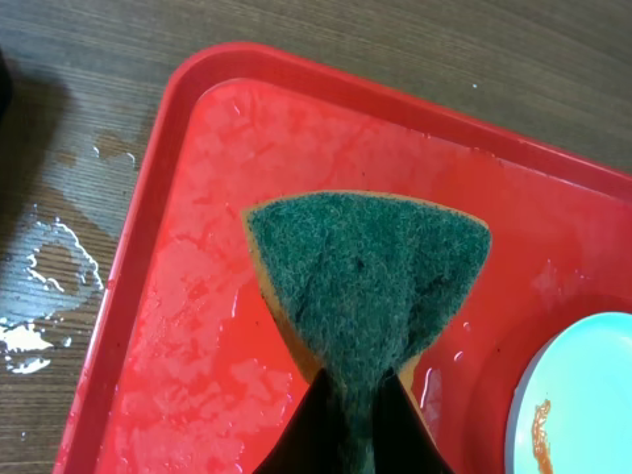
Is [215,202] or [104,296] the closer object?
[104,296]

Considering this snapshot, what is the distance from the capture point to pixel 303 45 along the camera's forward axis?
275 millimetres

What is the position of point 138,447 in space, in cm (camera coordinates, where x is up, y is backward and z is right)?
(-9.6, -20.2, -8.0)

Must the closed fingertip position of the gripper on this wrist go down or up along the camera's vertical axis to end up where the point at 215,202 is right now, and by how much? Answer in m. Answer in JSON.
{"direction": "up", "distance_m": 0.053}

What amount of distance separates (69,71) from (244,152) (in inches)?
3.79

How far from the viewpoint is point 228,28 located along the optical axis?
0.26 metres

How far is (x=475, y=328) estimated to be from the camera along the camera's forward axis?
26.0 cm

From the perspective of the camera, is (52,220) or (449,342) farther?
(449,342)

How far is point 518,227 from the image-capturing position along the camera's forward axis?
11.21 inches

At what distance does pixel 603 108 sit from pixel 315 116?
25.9 cm

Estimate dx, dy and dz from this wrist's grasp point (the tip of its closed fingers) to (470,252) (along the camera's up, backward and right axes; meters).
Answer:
(0.030, -0.004, 0.028)

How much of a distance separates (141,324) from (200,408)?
5.0 cm

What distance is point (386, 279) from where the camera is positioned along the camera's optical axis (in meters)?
0.09

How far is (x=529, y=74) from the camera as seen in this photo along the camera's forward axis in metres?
0.32

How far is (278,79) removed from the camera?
0.26 meters

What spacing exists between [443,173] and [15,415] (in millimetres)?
258

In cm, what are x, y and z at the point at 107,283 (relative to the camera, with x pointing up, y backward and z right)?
(-2.3, -21.6, -10.0)

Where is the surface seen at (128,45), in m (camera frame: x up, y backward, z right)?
(0.105, -0.245, -0.102)

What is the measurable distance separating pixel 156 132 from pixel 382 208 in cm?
16.1

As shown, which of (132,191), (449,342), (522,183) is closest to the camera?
(132,191)

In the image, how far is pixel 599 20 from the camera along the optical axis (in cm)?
36.3

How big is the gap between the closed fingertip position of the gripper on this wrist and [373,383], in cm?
1.4

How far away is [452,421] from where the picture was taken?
0.24m

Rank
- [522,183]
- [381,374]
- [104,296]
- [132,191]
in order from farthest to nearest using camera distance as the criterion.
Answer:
[522,183]
[132,191]
[104,296]
[381,374]

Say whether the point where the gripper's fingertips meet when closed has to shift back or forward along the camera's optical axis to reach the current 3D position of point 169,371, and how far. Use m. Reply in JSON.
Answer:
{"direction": "forward", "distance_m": 0.117}

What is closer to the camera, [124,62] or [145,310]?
[145,310]

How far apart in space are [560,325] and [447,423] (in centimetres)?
10.9
